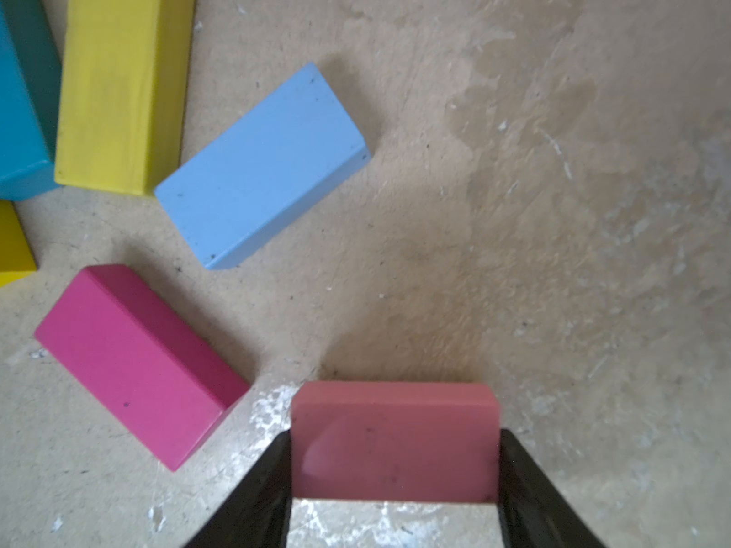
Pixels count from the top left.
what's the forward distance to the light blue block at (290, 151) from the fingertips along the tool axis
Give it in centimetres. approx. 3.4 cm
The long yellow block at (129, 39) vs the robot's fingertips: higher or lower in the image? higher
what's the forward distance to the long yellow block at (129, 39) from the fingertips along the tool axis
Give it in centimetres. approx. 5.0 cm
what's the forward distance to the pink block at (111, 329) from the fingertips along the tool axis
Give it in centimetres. approx. 1.5 cm
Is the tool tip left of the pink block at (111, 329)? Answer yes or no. no
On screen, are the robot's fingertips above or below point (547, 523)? above
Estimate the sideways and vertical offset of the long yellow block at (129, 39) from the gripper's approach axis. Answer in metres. 0.081 m to the left and 0.105 m up
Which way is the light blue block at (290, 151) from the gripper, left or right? left
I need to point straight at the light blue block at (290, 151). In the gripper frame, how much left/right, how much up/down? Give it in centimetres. 3.1 cm to the left and 7.7 cm up
